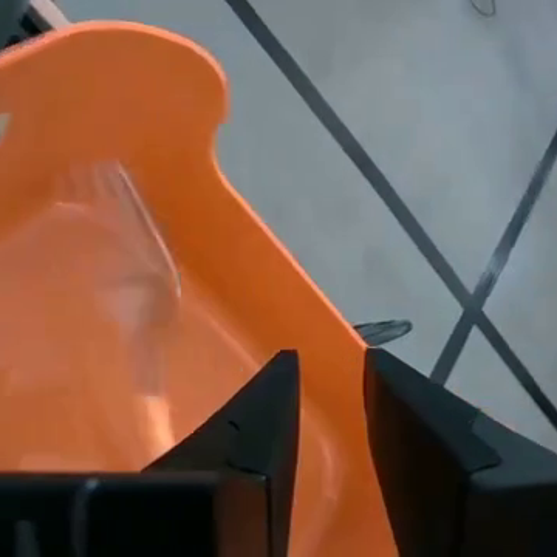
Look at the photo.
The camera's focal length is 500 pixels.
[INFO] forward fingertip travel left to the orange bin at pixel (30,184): 11.8 centimetres
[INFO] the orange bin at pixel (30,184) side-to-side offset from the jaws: left by 12.1 centimetres
